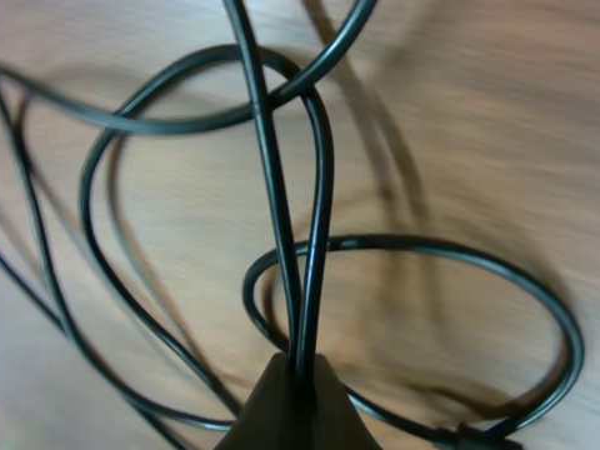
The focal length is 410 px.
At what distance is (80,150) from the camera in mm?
126

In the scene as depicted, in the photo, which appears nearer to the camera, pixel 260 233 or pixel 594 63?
pixel 594 63

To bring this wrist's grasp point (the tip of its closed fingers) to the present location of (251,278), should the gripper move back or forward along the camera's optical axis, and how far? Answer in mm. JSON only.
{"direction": "forward", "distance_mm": 23}

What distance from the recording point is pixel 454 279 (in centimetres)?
9.6

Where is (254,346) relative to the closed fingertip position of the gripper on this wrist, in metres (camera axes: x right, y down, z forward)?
(-0.015, 0.005, 0.037)

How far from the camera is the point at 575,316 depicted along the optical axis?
8.9 centimetres

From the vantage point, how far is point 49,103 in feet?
0.404

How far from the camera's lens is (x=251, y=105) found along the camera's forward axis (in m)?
0.088

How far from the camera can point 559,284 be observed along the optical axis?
0.087 metres

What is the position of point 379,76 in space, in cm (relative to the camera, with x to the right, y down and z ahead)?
(1.7, -3.1, 8.4)

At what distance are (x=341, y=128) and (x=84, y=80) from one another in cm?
7.7

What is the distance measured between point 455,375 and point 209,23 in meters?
0.108

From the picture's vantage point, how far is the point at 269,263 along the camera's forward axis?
0.373ft

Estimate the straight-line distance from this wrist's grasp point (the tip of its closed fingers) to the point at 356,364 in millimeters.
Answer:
30

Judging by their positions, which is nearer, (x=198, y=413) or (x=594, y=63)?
(x=594, y=63)

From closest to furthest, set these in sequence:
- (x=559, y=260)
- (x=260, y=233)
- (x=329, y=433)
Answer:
(x=329, y=433), (x=559, y=260), (x=260, y=233)

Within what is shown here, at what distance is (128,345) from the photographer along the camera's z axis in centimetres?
16.1

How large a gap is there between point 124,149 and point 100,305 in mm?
70

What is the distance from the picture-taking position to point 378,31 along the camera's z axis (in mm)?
81

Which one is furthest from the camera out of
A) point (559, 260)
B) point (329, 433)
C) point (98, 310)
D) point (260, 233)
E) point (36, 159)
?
point (98, 310)

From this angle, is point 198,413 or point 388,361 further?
point 198,413

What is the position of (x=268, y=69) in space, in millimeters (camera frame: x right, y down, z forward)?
(-7, -35, 92)

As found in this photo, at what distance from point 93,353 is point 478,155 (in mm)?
170

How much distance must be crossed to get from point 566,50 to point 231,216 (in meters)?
0.084

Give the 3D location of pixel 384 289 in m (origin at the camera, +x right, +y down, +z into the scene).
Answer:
(0.022, 0.017, 0.105)

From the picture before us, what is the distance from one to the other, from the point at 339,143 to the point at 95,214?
3.55 inches

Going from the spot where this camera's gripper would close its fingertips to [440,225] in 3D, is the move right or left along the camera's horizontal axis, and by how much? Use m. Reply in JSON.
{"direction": "right", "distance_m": 0.032}
